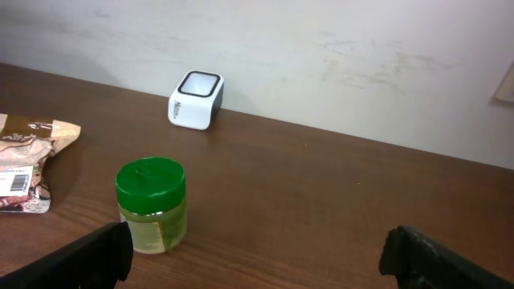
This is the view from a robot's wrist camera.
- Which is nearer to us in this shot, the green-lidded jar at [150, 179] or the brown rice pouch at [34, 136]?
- the green-lidded jar
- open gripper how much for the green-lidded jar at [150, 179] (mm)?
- around 61 mm
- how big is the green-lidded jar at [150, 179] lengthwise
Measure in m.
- around 0.100 m
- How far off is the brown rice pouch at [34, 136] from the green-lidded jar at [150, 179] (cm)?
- around 30.3 cm
